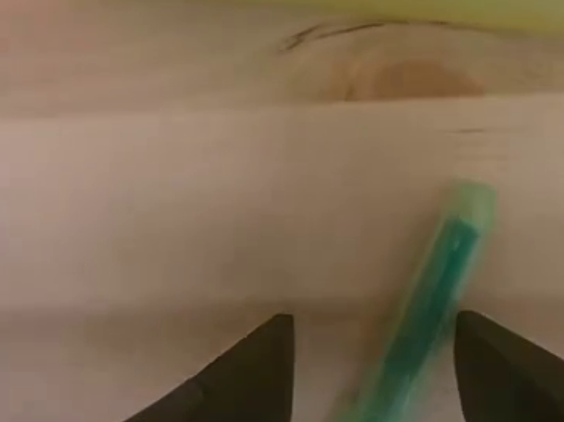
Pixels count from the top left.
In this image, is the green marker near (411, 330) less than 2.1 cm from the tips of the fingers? yes
